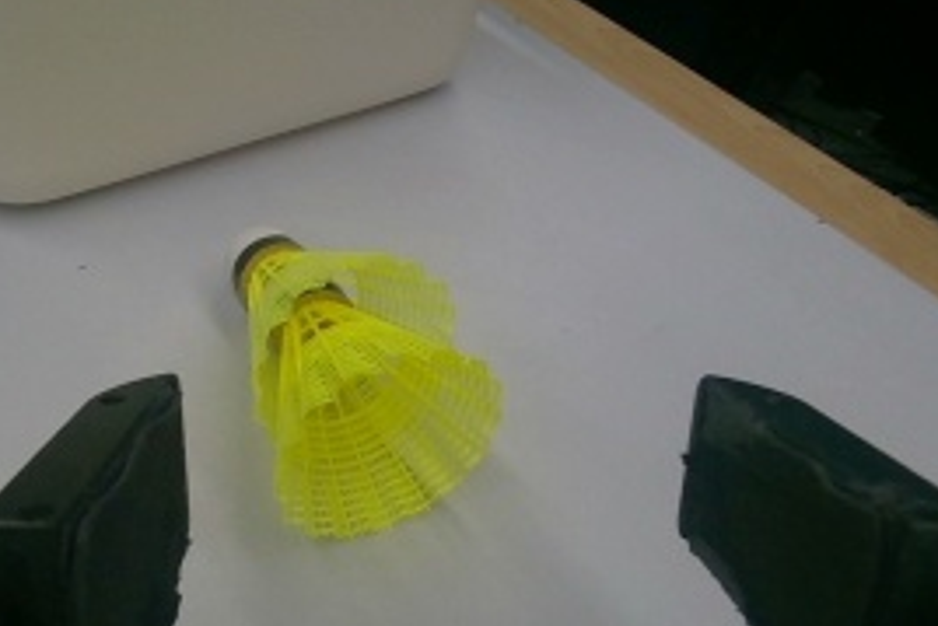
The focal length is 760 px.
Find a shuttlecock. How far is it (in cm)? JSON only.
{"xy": [379, 403], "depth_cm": 22.8}
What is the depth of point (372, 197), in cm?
31.0
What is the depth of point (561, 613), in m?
0.205
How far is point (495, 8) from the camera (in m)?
0.436
